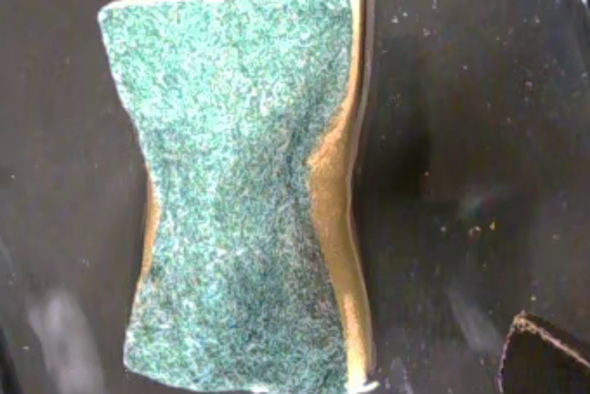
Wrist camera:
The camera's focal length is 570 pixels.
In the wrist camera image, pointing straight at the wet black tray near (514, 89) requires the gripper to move up.
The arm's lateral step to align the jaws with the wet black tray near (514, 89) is 6.5 cm right.
